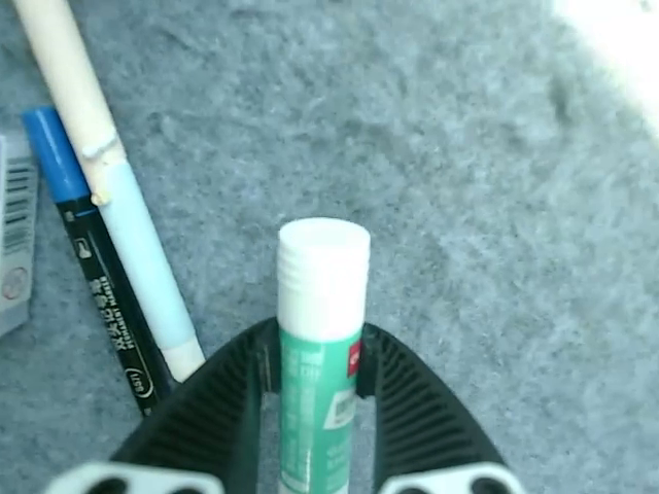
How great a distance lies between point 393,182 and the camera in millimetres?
140

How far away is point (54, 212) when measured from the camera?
0.464 ft

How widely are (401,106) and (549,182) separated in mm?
51

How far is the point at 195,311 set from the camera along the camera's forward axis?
150mm

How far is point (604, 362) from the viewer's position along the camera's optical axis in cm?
15.8

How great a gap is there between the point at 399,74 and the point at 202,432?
0.104 m

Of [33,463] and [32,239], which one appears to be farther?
[33,463]

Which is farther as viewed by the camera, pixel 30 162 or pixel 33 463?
pixel 33 463

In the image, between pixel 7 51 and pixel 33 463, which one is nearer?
pixel 7 51

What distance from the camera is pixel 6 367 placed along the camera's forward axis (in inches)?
6.11

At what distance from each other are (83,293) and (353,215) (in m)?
0.090

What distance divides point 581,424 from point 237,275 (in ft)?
0.428

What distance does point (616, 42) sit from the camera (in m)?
0.131

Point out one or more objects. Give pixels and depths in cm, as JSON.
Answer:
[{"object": "barcode label", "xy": [12, 246], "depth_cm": 13.4}, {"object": "green-and-white plastic glue stick", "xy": [321, 278], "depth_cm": 10.8}, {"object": "blue cap", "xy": [58, 156], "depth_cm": 12.9}, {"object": "grey carpet", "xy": [494, 206], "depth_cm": 14.3}]

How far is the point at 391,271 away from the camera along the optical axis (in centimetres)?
14.8

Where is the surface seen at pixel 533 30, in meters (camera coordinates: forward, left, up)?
(0.129, -0.053, 0.060)

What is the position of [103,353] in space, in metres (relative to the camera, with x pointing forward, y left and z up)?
(0.154, 0.079, -0.035)

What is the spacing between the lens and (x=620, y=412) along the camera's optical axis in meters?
0.164
